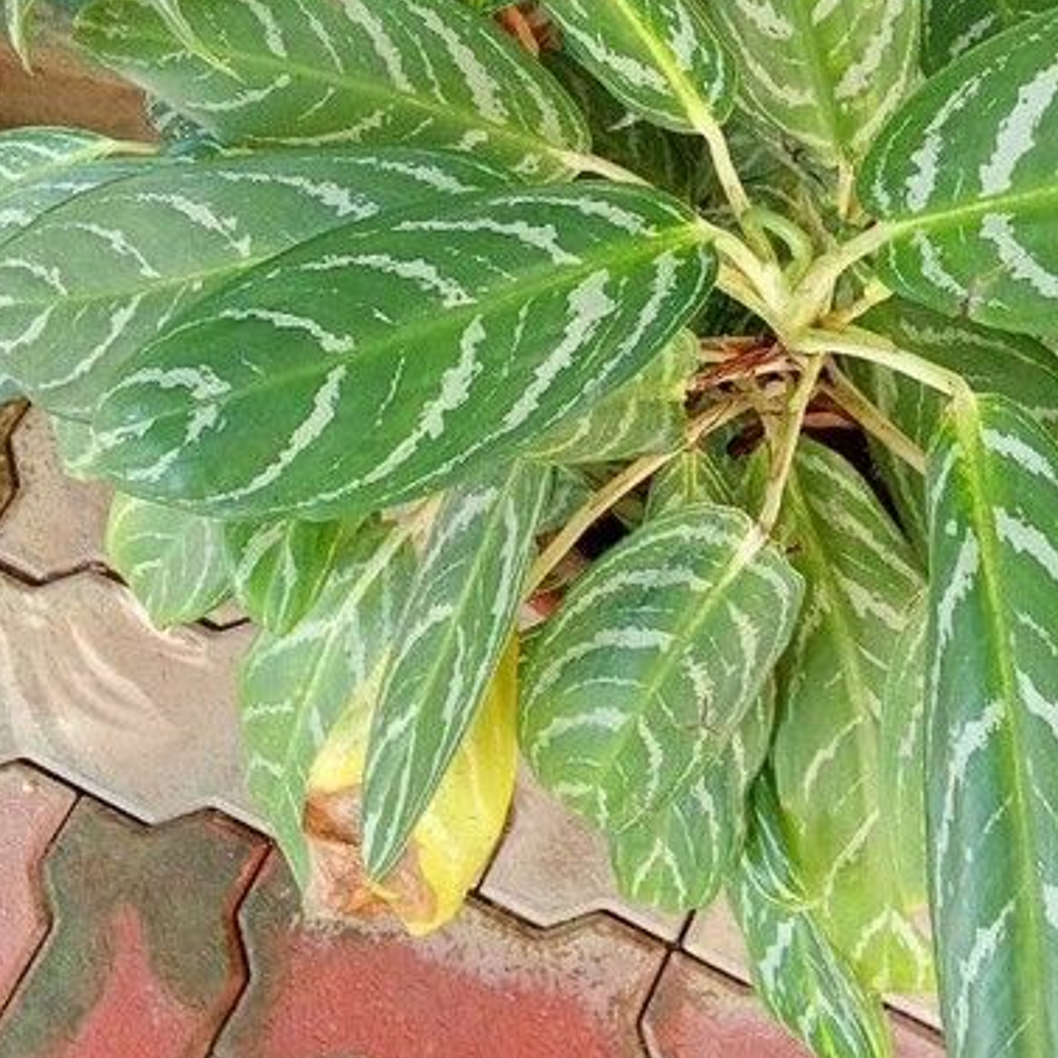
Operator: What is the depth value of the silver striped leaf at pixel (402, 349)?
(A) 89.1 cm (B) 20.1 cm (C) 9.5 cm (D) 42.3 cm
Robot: A
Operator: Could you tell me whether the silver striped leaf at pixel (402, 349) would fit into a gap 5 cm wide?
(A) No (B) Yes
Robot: A
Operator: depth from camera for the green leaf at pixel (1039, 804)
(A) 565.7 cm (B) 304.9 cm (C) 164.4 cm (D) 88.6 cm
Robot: D
